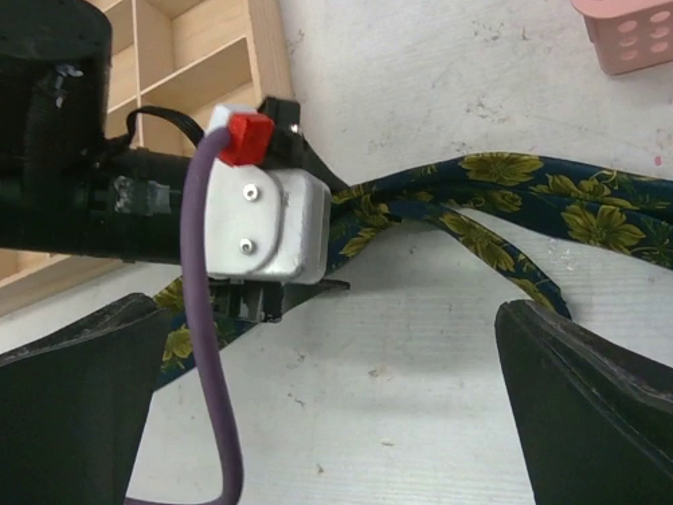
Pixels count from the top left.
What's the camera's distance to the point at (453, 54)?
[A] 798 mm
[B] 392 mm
[B] 392 mm
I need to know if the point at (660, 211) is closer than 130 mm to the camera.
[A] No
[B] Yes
[A] No
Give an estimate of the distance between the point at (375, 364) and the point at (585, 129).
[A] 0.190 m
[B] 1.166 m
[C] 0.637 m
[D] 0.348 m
[A] 0.190 m
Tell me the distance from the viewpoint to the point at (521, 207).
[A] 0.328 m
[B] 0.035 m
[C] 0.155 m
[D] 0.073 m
[A] 0.328 m
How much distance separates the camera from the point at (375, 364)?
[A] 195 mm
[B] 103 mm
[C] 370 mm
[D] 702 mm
[C] 370 mm
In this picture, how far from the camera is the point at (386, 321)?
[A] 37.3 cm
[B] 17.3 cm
[A] 37.3 cm
